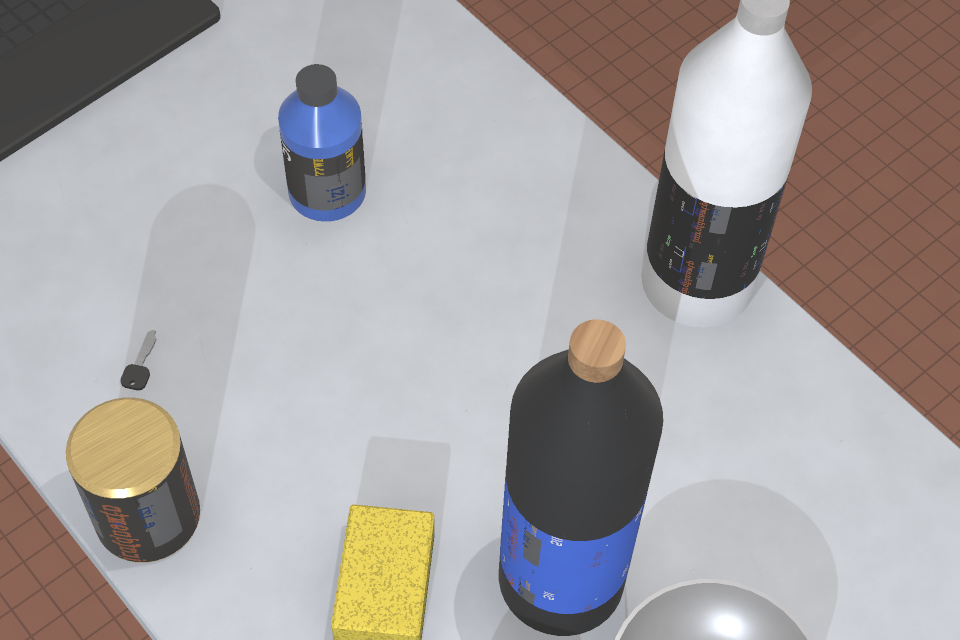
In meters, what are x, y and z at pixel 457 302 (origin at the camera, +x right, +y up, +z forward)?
(-0.017, 0.013, 1.238)

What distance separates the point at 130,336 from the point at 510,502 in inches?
14.95

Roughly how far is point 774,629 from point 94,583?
1132 millimetres

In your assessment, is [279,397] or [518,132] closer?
[279,397]

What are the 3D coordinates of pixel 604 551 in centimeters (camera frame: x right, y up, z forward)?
(7.6, -14.2, 98.5)

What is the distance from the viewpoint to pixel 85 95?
4.347ft

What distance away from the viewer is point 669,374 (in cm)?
120.7

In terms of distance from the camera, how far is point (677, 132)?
107.7 centimetres

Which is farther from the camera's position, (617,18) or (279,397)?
(617,18)

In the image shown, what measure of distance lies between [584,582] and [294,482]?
0.246m

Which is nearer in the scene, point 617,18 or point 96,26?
point 96,26

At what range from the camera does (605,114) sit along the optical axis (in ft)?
7.839

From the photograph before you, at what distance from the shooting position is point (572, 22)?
2.486 meters

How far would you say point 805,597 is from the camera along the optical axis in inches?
43.84

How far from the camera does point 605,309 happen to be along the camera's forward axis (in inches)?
48.70

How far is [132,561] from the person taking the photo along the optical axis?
1.113 m

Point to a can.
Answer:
(134, 479)

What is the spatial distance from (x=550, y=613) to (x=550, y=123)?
17.65 inches
